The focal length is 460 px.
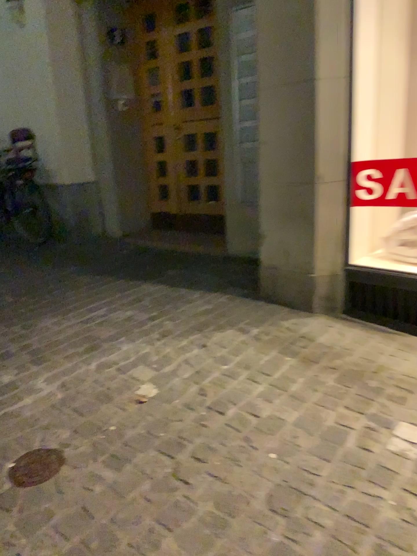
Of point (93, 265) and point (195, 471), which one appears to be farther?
point (93, 265)

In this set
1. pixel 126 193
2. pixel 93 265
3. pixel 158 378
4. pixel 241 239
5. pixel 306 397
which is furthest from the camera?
pixel 126 193

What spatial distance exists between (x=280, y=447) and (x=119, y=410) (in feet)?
2.21

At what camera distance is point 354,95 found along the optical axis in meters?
2.66

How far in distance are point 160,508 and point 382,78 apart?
281cm

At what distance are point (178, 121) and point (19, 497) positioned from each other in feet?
11.5

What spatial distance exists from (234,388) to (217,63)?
8.67ft

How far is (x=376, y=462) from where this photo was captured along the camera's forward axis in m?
1.56

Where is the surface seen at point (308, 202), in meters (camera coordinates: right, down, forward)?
(0.57, -0.40, 2.60)

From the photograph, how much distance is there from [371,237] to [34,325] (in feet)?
6.83

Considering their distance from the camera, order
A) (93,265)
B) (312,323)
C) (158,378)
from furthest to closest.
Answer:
(93,265)
(312,323)
(158,378)

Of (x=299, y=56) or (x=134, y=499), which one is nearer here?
(x=134, y=499)

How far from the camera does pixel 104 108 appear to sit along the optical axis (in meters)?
4.31

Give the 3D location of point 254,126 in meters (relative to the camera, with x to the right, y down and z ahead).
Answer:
(0.32, -1.01, 3.17)

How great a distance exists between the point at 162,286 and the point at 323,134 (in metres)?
1.49

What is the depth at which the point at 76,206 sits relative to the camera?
445 centimetres

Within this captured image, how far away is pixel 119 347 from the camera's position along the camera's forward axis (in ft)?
7.91

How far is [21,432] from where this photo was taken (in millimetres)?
1790

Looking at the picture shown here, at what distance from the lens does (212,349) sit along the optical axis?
236 centimetres

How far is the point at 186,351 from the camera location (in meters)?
2.34

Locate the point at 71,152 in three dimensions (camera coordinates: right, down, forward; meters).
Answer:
(-1.28, -1.13, 4.32)

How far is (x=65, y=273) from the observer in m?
3.68

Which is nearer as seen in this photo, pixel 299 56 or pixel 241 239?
pixel 299 56
